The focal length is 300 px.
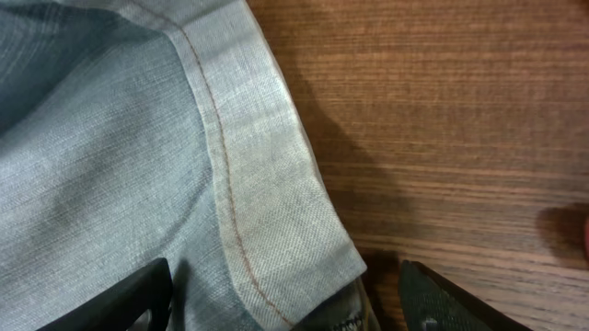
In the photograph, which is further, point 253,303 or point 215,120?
point 215,120

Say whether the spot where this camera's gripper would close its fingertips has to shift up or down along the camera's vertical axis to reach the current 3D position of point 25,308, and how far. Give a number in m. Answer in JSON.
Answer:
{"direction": "down", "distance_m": 0.019}

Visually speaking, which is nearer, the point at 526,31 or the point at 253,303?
the point at 253,303

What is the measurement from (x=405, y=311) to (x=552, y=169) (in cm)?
6.9

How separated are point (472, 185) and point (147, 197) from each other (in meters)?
0.119

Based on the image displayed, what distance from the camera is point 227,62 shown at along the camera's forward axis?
11.4cm

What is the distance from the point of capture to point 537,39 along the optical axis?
0.109m

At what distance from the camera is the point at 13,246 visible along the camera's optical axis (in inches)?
4.52

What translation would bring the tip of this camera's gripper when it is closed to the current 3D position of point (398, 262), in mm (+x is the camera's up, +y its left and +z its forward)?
(1, -37, 8)

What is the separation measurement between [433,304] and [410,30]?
9.9 centimetres

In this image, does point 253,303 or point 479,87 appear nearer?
point 253,303

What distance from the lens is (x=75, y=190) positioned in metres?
0.116

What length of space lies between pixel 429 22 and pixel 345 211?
0.081 m

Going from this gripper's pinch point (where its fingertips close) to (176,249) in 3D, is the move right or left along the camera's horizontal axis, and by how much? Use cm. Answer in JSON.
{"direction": "left", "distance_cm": 4.1}

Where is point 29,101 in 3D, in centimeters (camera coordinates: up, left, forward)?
(2.7, 11.2, 12.6)

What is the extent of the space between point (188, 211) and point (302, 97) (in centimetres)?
6.2

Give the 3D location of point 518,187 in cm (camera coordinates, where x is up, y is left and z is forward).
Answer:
(-0.8, -7.7, 10.1)

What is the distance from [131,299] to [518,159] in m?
0.126

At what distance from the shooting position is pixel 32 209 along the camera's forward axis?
4.56 inches

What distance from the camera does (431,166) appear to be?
0.351 ft

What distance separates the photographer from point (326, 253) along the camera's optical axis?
0.296 feet

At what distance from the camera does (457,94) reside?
0.361 ft

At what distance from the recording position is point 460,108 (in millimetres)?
109

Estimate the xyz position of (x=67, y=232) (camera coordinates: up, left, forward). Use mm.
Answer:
(-26, 87, 115)

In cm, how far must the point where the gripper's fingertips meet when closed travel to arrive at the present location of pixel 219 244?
2.5
